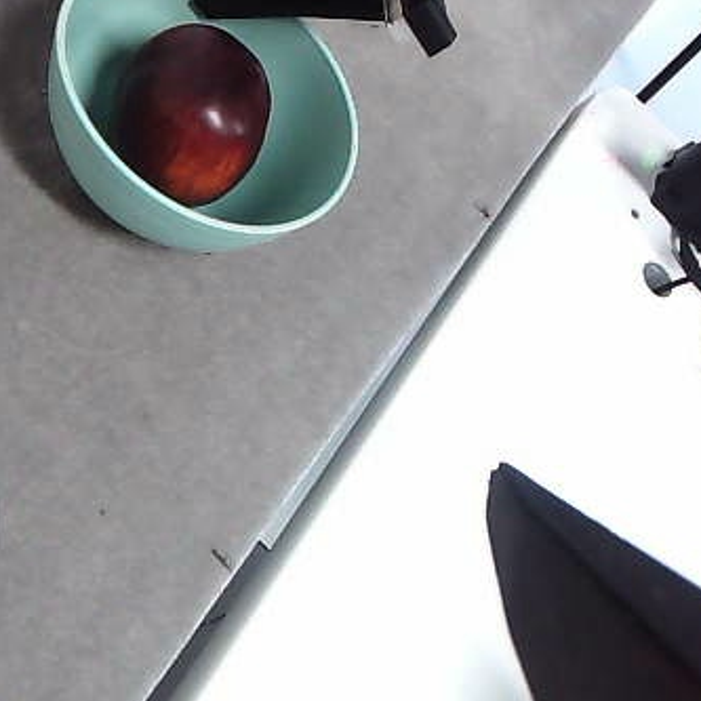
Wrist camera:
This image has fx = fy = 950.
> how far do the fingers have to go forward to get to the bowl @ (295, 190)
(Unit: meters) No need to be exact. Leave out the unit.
0.25
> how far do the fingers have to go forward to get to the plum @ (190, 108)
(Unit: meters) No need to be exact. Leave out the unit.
0.22
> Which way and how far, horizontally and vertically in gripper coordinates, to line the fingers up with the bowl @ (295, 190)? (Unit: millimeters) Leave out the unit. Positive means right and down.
[19, 32]
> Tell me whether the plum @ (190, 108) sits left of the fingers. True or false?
True.
